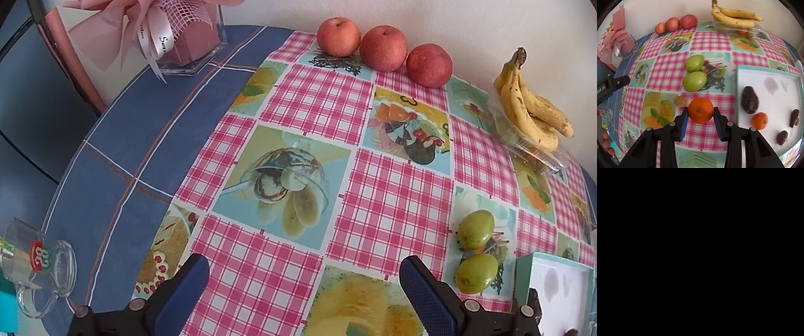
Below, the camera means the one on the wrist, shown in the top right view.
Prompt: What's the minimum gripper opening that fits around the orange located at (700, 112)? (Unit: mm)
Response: Approximately 36 mm

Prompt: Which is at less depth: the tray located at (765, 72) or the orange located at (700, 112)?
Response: The orange

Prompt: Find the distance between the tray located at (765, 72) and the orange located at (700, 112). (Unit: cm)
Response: Approximately 18.8 cm

